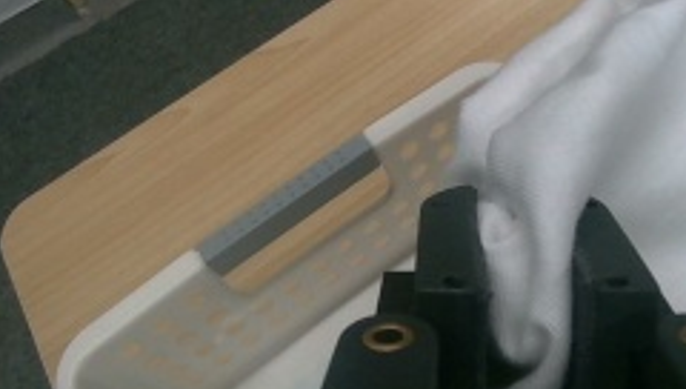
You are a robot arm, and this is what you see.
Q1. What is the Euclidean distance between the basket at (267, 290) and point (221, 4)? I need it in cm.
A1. Around 116.0 cm.

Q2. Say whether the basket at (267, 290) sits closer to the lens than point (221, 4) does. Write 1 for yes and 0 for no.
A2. 1

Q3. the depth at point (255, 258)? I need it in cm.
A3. Around 27.0 cm.

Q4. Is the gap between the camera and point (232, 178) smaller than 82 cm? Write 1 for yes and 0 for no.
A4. 1

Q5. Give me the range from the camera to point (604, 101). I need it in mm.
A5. Around 84 mm.

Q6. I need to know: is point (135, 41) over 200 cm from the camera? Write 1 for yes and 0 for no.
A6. 0

